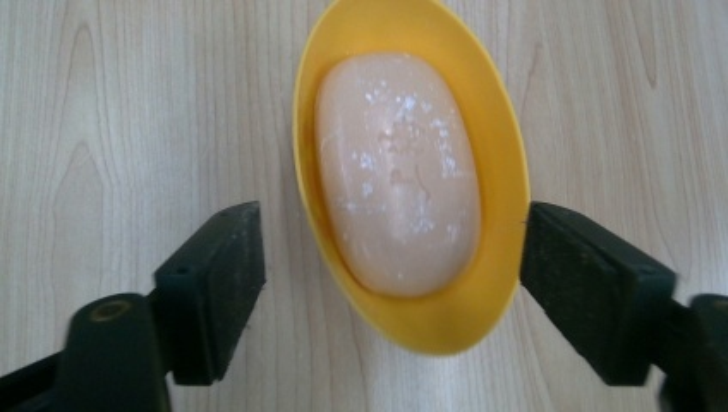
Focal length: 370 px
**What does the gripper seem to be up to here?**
Grasping the yellow soap dish

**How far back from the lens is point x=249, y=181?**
About 17.7 cm

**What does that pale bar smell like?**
Can't tell from a photo

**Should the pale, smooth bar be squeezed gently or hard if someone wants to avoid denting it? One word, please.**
Gently

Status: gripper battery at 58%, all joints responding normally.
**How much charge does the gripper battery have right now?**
The gripper battery is at 58%.

